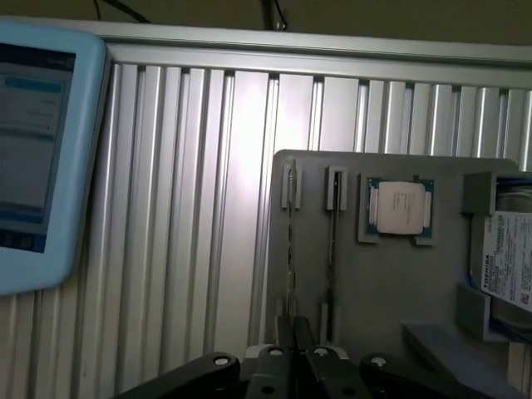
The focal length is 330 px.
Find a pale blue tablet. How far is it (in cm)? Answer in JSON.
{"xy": [54, 68], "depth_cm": 26.4}
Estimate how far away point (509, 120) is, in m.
0.281
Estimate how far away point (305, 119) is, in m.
0.289
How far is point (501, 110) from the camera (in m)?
0.283
